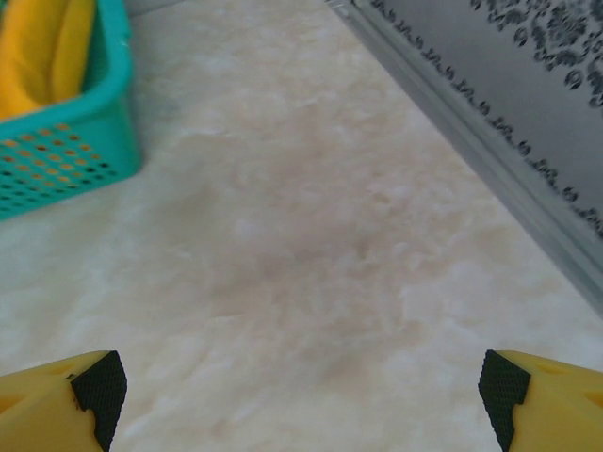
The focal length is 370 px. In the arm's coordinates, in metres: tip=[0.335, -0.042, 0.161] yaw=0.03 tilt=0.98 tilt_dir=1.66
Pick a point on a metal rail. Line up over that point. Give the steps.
Metal rail: pixel (471, 141)
Where the gripper would land: (323, 411)
Gap right in the image: about 0.142 m
Gap up in the image: about 0.224 m
Image right, in the arm's axes = (cos(yaw), sin(yaw)) = (cos(0.03), sin(0.03)) = (1.000, 0.030)
Image up, in the arm's axes = (-sin(yaw), cos(yaw)) = (-0.030, 1.000)
Move = gap right * image right + gap up * image up = 0.142 * (1.000, 0.030) + 0.224 * (-0.030, 1.000) = (0.135, 0.228) m
Goal = tip + move = (0.335, -0.042) + (0.135, 0.228) = (0.470, 0.186) m
Distance to move = sqrt(0.135^2 + 0.228^2) = 0.265 m
Lined up before moving (within 0.02 m)? 0.265 >= 0.02, so no
